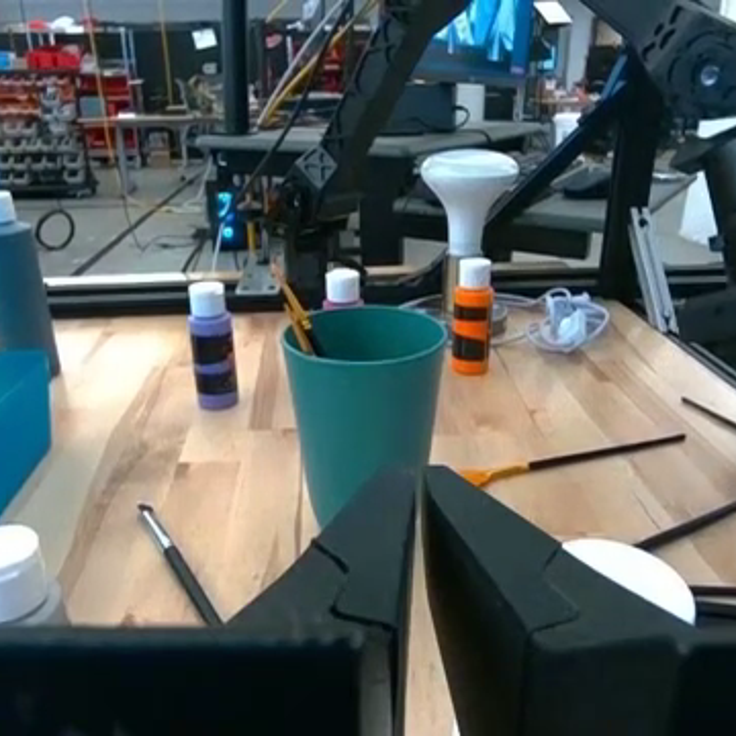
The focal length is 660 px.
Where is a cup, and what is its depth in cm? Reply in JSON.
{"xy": [364, 389], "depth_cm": 33.7}
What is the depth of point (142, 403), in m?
0.548
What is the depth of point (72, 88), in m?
4.110
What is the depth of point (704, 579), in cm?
35.3
